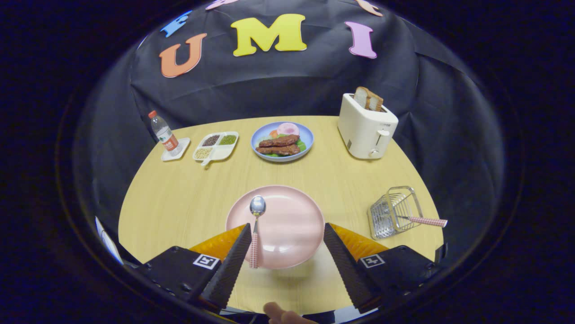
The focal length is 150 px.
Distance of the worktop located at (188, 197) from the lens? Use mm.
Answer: About 313 mm.
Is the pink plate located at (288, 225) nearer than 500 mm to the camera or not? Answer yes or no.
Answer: Yes.
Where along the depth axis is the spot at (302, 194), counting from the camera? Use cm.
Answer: About 30.9 cm.
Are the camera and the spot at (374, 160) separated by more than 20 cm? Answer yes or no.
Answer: Yes.
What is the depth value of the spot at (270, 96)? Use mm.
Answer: About 613 mm.
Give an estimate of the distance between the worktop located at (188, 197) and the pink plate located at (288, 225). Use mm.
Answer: About 280 mm.
